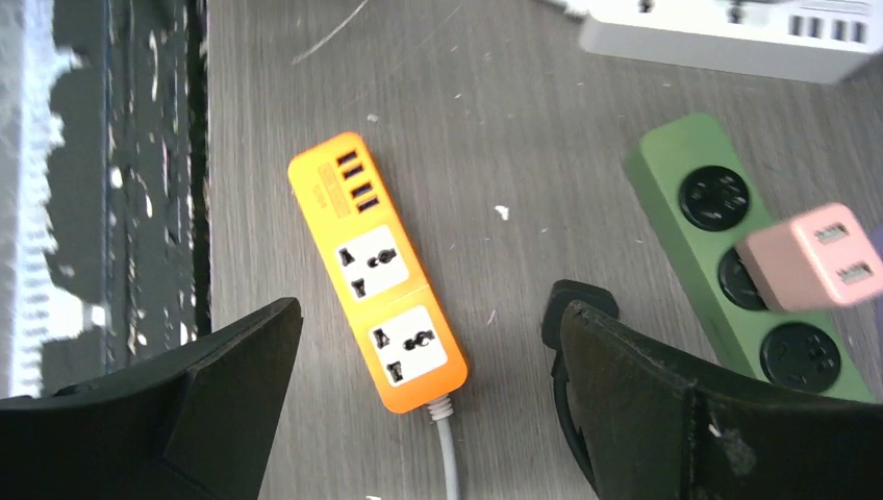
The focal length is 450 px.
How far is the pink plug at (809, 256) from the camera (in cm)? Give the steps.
Real size ≈ 4.0 cm
Edge pixels: (794, 217), (829, 307)
Size in the image = √((829 − 794)² + (307 − 217)²) = 97 px
Depth = focal length × real size / size in the image = 450 × 4.0 / 97 = 18.6 cm
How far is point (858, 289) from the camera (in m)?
0.18
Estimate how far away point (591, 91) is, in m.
0.28
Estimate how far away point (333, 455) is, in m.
0.26
